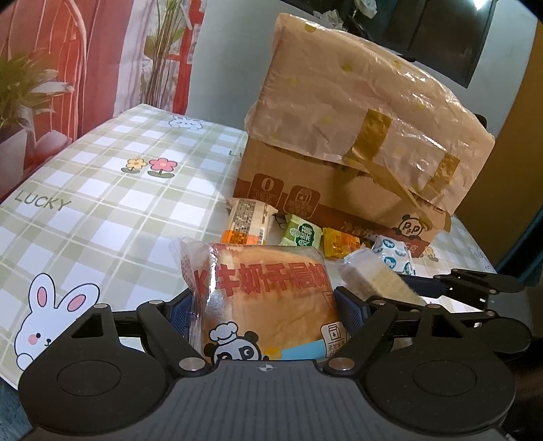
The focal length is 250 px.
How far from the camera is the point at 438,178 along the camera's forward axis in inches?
9.86

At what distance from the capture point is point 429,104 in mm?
198

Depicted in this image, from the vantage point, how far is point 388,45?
1244 millimetres

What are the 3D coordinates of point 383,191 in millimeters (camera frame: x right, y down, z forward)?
(137, -45, 274)

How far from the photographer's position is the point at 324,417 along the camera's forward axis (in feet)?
0.136

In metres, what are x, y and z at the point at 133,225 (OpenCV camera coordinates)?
(-0.138, -0.005, 0.238)

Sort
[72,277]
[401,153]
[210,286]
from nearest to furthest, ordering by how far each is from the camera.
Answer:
[210,286] < [72,277] < [401,153]

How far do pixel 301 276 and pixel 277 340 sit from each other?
0.128 ft

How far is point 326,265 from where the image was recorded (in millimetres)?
276

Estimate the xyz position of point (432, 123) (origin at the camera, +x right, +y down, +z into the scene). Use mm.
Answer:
(177, -113, 211)

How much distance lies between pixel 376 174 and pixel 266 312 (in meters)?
0.193

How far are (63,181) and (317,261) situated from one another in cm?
32.0

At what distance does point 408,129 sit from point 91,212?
35.2 centimetres

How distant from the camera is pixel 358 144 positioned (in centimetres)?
24.0

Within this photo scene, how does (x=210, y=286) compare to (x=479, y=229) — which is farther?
(x=479, y=229)

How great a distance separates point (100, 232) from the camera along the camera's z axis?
0.216 m

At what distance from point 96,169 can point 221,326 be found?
30.3 centimetres

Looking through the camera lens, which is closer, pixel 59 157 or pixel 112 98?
pixel 59 157

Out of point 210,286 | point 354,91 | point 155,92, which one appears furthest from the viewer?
point 155,92

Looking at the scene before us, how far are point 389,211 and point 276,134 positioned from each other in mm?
168

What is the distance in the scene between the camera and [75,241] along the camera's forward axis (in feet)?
0.648

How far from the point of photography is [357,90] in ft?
0.674

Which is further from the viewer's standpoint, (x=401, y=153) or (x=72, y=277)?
(x=401, y=153)
